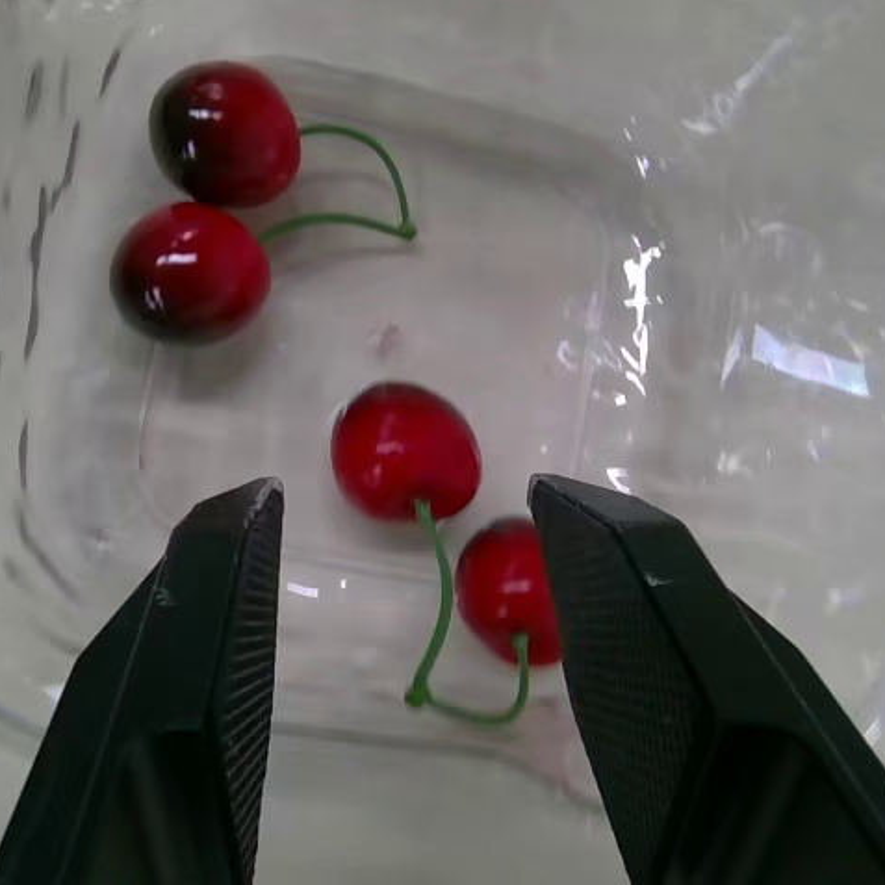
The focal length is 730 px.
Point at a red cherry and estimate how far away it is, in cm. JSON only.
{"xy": [188, 264], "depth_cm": 13.9}
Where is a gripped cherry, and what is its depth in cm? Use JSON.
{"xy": [225, 141], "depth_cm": 14.3}
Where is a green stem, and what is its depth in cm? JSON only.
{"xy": [333, 218], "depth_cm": 16.4}
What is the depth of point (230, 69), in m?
0.15
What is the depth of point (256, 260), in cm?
14.7
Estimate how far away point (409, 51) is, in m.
0.18
